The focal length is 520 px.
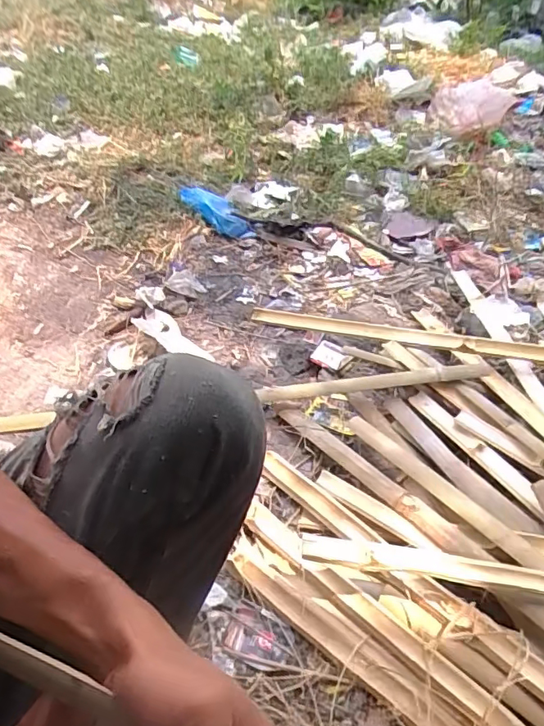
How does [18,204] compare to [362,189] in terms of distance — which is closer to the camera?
[18,204]

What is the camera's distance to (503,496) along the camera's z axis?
82.5 cm

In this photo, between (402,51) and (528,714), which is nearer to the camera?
(528,714)

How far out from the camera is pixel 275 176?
156.6 cm

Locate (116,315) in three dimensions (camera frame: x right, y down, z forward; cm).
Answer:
(-33.6, -10.4, 111.7)

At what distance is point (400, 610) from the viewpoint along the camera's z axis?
0.699 meters

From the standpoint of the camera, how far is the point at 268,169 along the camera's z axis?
5.185 ft

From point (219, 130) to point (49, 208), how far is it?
658mm

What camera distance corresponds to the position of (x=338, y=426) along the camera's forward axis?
95.5 cm

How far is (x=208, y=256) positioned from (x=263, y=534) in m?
0.757

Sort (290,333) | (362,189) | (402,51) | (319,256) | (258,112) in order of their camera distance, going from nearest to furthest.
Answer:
(290,333) → (319,256) → (362,189) → (258,112) → (402,51)

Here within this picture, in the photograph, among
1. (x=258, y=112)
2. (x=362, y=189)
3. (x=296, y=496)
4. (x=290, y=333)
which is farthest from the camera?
(x=258, y=112)

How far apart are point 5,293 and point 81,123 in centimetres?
88.0

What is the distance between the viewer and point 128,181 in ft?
4.787

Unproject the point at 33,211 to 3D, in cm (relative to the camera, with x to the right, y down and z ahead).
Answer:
(-62.9, -39.8, 136.1)

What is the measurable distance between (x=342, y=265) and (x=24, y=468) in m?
1.047

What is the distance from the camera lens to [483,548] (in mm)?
736

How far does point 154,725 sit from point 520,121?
86.82 inches

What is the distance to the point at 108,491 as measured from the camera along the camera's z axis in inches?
14.99

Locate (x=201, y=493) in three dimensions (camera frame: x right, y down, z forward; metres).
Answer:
(-0.054, 0.100, 0.396)

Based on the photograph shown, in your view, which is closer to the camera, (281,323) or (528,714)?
(528,714)

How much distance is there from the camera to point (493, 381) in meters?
0.963

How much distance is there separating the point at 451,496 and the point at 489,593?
15.0 centimetres
